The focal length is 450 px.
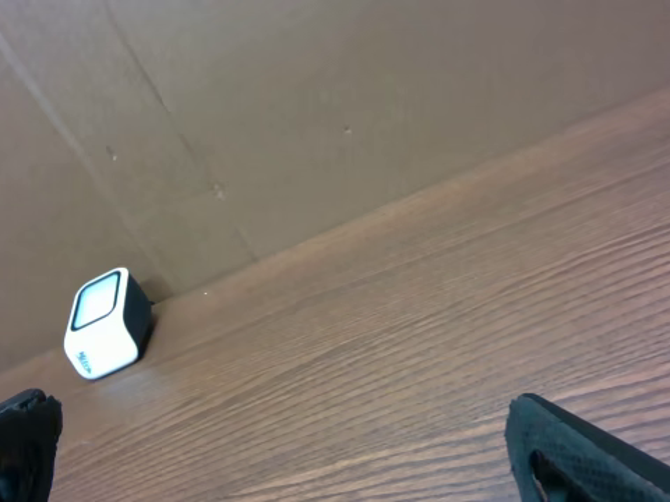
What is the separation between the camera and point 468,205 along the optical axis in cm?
53.3

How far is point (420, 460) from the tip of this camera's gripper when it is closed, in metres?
0.224

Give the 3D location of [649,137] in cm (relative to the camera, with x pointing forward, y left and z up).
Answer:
(49.4, -32.2, 11.7)

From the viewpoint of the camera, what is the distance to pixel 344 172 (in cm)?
60.9

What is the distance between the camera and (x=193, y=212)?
62.8cm

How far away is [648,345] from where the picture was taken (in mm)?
294

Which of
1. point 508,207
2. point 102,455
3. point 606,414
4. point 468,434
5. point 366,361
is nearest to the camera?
point 606,414

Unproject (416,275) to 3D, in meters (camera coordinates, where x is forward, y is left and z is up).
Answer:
(0.460, -0.080, -0.024)

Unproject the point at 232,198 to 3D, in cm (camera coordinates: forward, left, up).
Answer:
(62.0, 14.3, 7.3)

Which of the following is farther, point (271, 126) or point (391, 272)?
point (271, 126)

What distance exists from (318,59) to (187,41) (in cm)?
15.9

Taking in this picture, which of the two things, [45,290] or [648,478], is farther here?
[45,290]

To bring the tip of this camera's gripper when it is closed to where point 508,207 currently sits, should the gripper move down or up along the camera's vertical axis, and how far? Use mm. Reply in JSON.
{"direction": "up", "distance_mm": 81}

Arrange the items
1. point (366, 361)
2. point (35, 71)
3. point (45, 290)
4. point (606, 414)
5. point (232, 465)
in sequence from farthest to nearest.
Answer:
point (45, 290) > point (35, 71) > point (366, 361) > point (232, 465) > point (606, 414)

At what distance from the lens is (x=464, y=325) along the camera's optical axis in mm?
373

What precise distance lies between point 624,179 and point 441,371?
0.892 ft

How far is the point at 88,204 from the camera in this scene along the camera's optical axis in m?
0.617

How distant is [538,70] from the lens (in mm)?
560

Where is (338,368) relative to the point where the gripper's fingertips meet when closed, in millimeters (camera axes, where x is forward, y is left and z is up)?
(297, -12, -67)

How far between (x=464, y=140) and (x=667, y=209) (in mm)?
255

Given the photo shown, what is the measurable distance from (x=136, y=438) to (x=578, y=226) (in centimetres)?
45.6

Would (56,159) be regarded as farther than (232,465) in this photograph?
Yes

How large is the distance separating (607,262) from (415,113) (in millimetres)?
299

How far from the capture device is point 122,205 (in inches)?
24.40

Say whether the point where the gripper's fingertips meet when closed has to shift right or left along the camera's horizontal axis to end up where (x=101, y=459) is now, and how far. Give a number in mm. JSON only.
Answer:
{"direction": "left", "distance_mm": 217}

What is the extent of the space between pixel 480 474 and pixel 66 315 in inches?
27.01

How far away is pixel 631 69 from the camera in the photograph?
564mm
